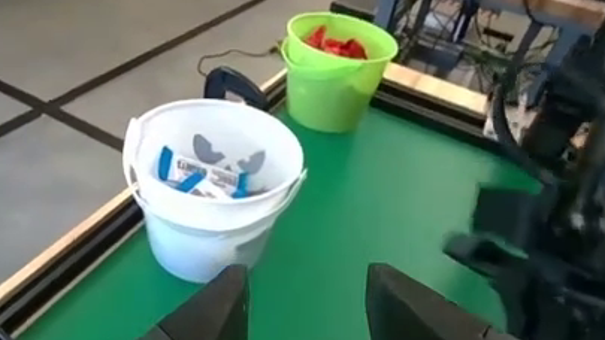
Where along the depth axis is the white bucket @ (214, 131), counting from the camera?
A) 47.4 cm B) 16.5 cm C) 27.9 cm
A
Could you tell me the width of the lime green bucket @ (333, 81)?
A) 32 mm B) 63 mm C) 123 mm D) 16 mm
C
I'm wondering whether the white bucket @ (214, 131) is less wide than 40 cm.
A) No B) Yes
B
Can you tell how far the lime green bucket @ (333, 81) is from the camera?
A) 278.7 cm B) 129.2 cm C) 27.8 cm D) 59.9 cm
D
